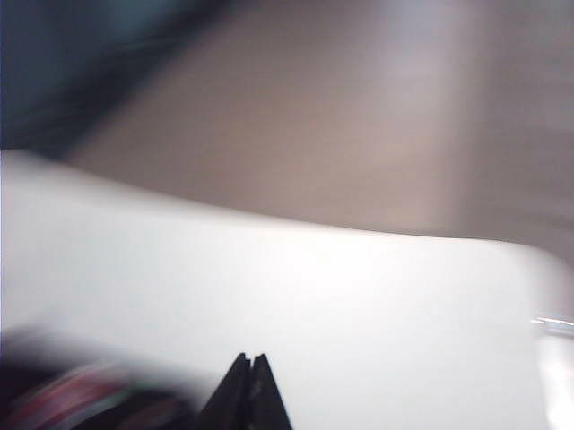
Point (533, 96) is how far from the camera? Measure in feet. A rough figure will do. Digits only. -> 6
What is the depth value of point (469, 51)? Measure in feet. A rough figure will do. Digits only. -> 7
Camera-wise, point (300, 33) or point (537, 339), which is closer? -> point (537, 339)
